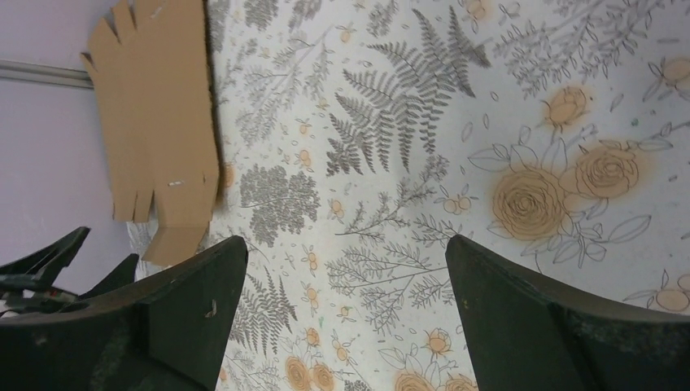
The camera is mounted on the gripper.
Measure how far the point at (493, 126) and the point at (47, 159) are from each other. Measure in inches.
The actual distance between the point at (493, 126) and the point at (47, 159) is close to 33.9 in.
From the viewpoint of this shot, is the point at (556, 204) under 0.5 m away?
Yes.
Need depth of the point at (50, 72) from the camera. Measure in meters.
The point at (50, 72) has a depth from the camera of 0.735 m.
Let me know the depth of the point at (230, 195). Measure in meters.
The depth of the point at (230, 195) is 0.421 m.
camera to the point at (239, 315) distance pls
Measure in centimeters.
The camera is separated from the point at (239, 315) by 43.3 cm.
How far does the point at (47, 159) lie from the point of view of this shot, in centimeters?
The depth of the point at (47, 159) is 71.1 cm.
